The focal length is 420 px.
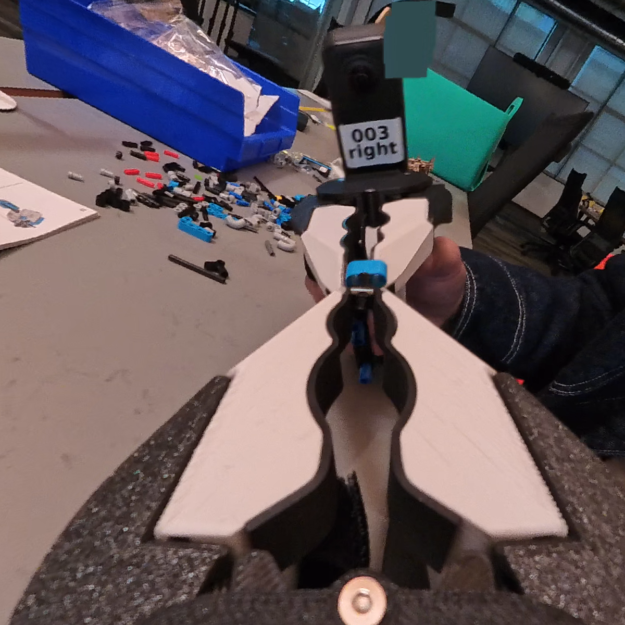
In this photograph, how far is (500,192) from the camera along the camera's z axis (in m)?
1.023

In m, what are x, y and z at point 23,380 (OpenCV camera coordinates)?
(-0.137, 0.035, 0.223)

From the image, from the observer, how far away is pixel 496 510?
0.062 m

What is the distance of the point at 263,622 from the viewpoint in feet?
0.161

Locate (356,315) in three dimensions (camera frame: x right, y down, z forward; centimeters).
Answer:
(1.6, 0.2, 14.1)

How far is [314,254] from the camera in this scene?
0.194m

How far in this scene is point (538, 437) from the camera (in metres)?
0.073

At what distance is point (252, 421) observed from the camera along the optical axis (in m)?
0.084

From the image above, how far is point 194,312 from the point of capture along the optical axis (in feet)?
1.030

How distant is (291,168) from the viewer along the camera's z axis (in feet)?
2.391

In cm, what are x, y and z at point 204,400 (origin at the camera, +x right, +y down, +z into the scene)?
(-2.1, 1.9, 9.0)

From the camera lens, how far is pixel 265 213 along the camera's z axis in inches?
19.79

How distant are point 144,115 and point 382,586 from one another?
61.4cm
